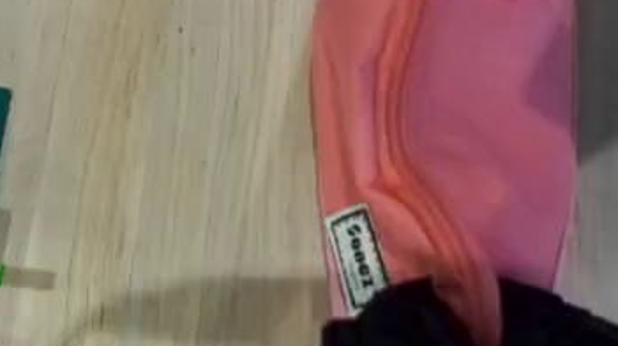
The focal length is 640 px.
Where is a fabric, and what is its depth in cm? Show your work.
Pixel: (444, 27)
Edge pixels: (316, 137), (572, 137)
Apparent span = 572 - 316 = 256 px
Physical span ≈ 8.2 cm
Depth = focal length * physical span / apparent span = 640 * 8.2 / 256 = 20.5 cm
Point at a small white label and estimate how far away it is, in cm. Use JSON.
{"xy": [350, 226], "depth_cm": 19.8}
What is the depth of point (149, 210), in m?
0.272
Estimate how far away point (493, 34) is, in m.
0.202
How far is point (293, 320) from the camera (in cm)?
26.2
